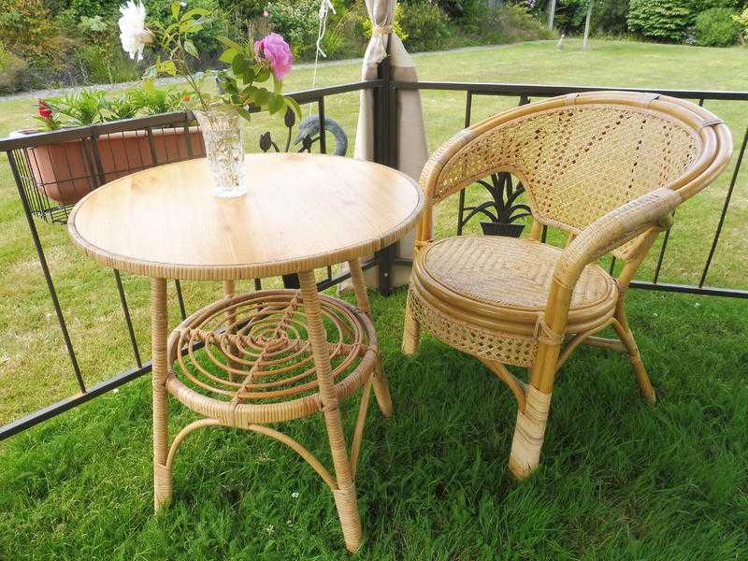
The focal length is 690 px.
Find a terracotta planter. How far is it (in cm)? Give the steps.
Location: (114, 155)
Opposite edges: (34, 176), (202, 138)
Span in pixels = √((202 − 34)² + (176 − 138)²) = 172 px
Real span ≈ 44.7 cm
Distance from the camera = focal length × real span / span in pixels = 690 × 44.7 / 172 = 179.3 cm
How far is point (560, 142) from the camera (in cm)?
153.2
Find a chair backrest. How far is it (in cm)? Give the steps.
Location: (586, 153)
Opposite edges: (424, 170), (729, 139)
Span in pixels = √((729 − 424)² + (170 − 139)²) = 307 px
Real span ≈ 65.7 cm
Distance from the camera = focal length × real span / span in pixels = 690 × 65.7 / 307 = 147.7 cm
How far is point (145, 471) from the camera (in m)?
1.348
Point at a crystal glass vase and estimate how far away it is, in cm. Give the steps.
Location: (223, 150)
Opposite edges: (215, 107), (233, 197)
Span in pixels = √((233 − 215)² + (197 − 107)²) = 92 px
Real span ≈ 15.3 cm
Distance from the camera = focal length × real span / span in pixels = 690 × 15.3 / 92 = 114.8 cm
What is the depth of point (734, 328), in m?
1.794
